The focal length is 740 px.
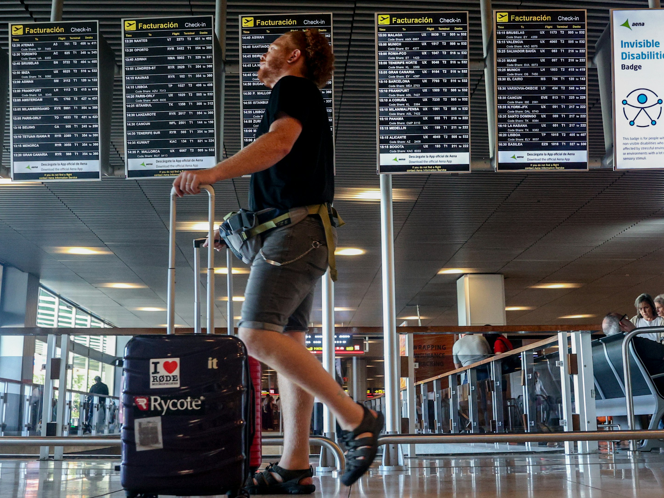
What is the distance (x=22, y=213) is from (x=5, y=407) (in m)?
4.22

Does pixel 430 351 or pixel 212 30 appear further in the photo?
pixel 430 351

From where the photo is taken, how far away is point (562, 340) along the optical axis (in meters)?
5.63

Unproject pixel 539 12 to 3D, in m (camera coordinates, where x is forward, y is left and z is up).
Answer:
(4.42, -1.26, 1.43)

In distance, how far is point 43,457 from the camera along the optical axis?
6.02 m

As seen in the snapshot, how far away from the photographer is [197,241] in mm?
3015

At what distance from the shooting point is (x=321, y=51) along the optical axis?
2.81 metres

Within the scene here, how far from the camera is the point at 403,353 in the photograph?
5.96 m

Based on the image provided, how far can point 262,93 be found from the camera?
4.45m

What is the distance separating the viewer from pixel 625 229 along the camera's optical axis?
11.7 metres

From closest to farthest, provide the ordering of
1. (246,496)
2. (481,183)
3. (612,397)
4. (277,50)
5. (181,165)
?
(246,496) → (277,50) → (181,165) → (612,397) → (481,183)

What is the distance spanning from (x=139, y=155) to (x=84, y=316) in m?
17.3

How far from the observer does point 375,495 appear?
2.60 meters

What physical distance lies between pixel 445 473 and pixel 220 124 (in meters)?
2.37

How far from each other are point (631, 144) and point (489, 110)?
84 centimetres

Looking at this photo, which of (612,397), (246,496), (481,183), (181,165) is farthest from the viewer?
(481,183)

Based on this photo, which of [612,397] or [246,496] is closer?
[246,496]

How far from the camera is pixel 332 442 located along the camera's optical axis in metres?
3.62

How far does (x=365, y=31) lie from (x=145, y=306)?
15.2 meters

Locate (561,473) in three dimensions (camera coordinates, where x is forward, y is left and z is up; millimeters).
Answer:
(3516, -1113, -1091)

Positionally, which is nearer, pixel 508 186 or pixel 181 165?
pixel 181 165

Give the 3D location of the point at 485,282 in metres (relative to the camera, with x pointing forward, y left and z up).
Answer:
(15.07, -3.17, -0.69)

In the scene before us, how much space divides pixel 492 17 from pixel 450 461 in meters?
2.83
